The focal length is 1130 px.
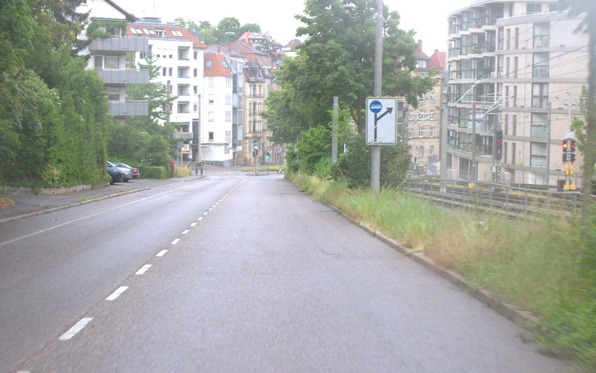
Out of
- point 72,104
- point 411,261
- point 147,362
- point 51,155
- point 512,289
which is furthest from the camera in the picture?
point 72,104

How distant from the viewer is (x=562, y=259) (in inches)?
490

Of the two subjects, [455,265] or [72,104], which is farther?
[72,104]

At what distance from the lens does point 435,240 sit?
1987 centimetres

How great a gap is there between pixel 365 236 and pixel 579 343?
52.7 ft

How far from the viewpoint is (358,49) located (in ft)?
133

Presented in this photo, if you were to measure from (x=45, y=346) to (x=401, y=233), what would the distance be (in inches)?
570

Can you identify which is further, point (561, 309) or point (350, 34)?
point (350, 34)

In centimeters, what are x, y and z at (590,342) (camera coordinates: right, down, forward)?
(234, 124, 906)

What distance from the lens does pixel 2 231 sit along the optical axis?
24.6 m

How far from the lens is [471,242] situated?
1635 cm

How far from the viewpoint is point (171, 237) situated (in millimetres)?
22844

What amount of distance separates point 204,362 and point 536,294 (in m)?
4.37

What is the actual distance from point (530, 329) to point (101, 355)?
3955 millimetres

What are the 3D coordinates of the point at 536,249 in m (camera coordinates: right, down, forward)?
(2.63, 0.69, 12.49)

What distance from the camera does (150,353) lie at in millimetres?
9122

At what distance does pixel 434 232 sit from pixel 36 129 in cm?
2855

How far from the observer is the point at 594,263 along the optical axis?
35.2ft

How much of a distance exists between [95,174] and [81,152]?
4.33m

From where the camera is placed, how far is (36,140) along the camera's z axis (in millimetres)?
45148

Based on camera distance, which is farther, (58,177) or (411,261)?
(58,177)

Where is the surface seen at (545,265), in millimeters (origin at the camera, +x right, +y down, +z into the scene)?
(2690, 857, 12313)

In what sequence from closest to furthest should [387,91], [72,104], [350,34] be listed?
[387,91] → [350,34] → [72,104]
